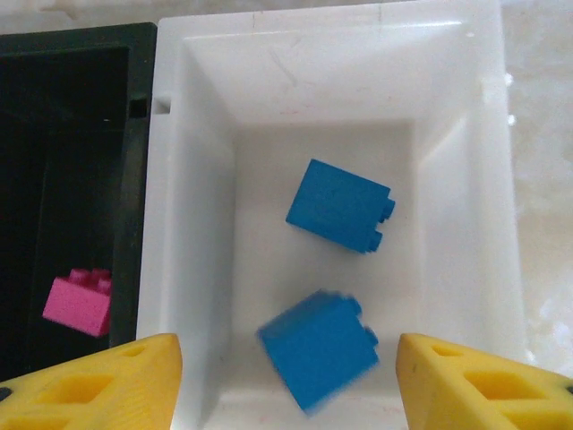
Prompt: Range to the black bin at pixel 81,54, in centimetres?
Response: about 13.6 cm

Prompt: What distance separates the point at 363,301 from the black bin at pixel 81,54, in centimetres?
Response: about 16.7 cm

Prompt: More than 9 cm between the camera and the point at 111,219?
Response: yes

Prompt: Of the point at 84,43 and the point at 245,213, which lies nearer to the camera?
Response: the point at 84,43

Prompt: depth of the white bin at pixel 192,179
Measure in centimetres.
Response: about 13.7 cm

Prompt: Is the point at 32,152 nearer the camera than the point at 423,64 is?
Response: no

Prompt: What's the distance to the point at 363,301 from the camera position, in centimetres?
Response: about 18.2 cm

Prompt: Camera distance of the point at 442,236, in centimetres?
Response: about 14.6 cm

